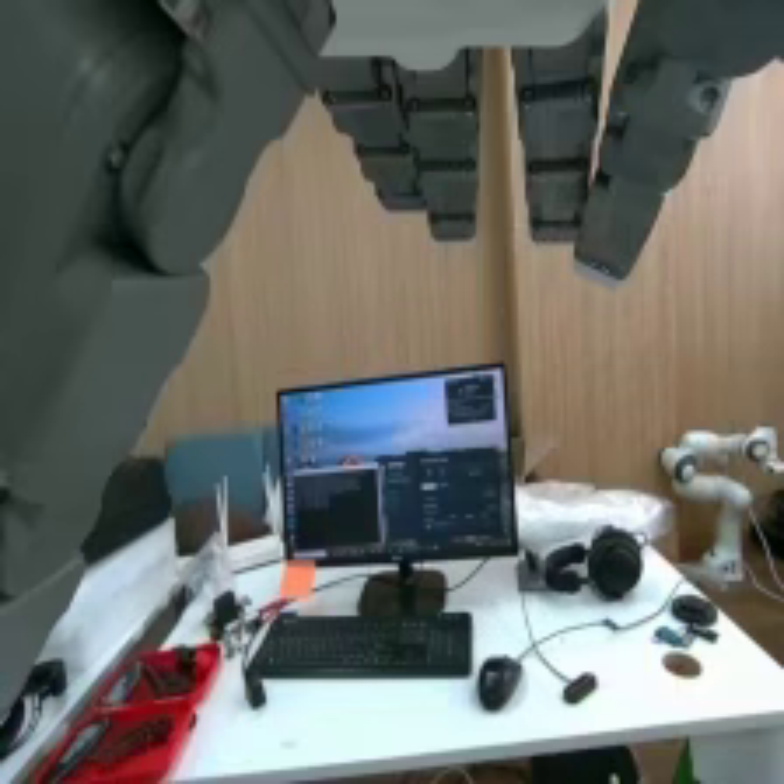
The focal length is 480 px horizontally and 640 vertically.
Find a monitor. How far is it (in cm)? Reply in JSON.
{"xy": [397, 477], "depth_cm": 110.0}
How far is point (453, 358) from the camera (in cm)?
279.7
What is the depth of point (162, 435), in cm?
289.0
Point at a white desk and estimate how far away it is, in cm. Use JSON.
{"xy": [369, 722], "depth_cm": 80.0}
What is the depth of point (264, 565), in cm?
138.4
